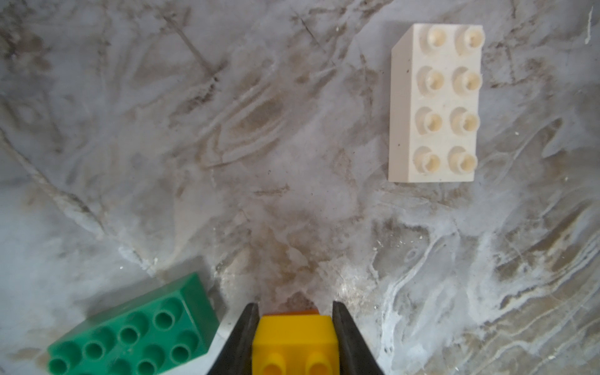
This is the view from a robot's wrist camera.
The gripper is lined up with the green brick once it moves 0.06 meters to the left and 0.01 meters down.
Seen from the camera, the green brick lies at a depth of 0.09 meters.
